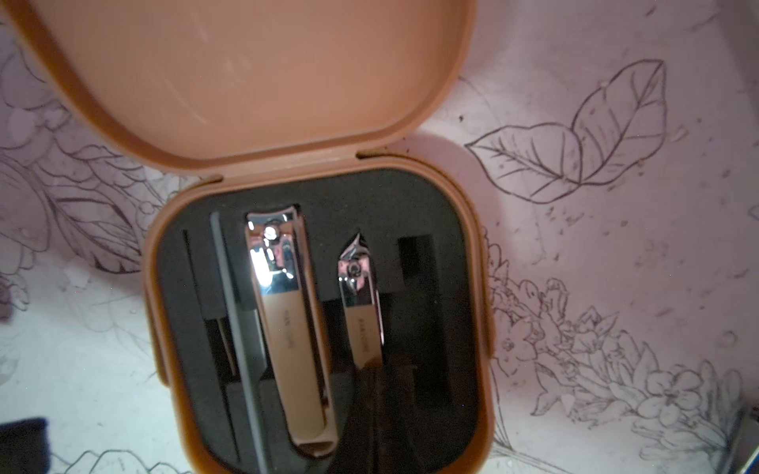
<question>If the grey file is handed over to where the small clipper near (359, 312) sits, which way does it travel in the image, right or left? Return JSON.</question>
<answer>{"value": "right"}</answer>
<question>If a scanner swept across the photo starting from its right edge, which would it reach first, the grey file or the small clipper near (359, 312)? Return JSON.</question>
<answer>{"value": "the small clipper"}</answer>
